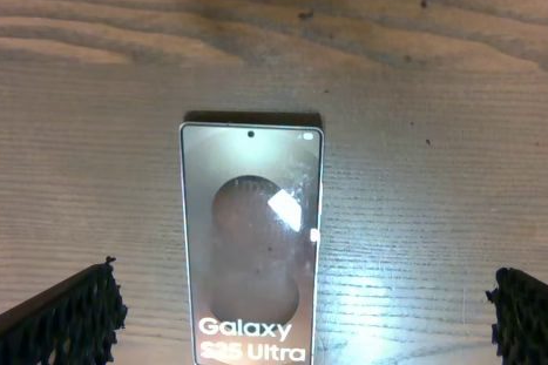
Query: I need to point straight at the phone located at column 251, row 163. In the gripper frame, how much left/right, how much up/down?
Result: 3.5 centimeters left; 2.4 centimeters down
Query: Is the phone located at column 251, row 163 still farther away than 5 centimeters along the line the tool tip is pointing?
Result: Yes
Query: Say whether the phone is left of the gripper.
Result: Yes
